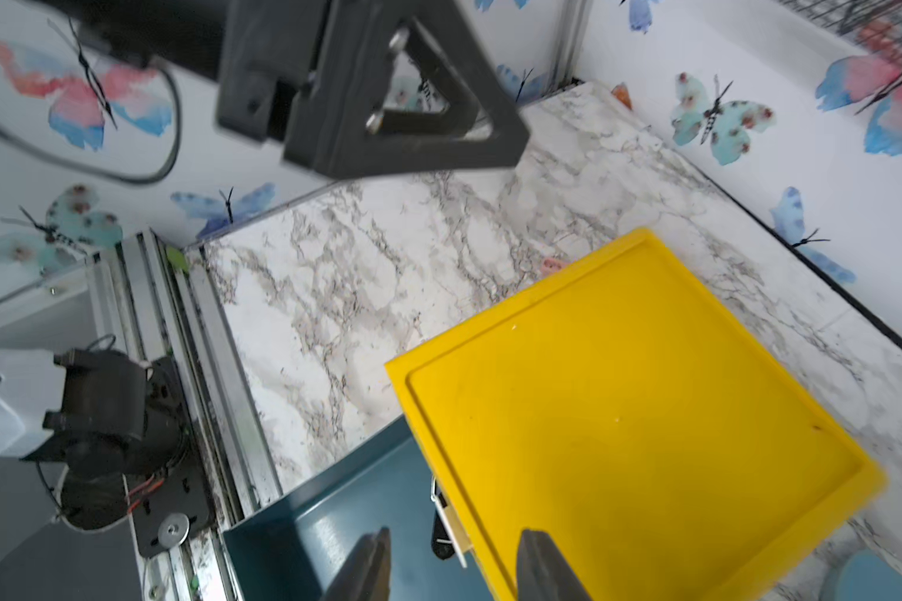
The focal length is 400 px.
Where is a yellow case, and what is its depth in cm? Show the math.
Location: (610, 420)
Edge pixels: (479, 561), (746, 330)
Size in the image = √((746 - 479)² + (561 - 330)²) = 353 px
True size ≈ 20.1 cm
Distance from the camera = focal length · true size / size in the image = 400 · 20.1 / 353 = 22.8 cm
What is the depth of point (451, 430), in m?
0.219
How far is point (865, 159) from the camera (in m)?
0.442
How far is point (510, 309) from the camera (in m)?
0.247
